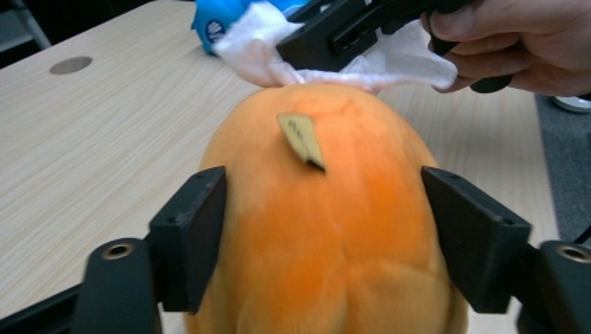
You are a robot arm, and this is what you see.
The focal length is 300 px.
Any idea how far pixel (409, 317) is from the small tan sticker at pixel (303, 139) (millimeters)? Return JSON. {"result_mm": 51}
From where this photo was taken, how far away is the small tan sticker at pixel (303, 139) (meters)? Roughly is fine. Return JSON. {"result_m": 0.08}
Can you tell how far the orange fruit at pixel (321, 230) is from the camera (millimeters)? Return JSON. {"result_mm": 74}
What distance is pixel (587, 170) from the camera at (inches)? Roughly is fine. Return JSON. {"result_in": 40}
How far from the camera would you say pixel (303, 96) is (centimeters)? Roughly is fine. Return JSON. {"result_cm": 10}
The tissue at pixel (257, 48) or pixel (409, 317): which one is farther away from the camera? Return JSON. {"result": "tissue at pixel (257, 48)"}
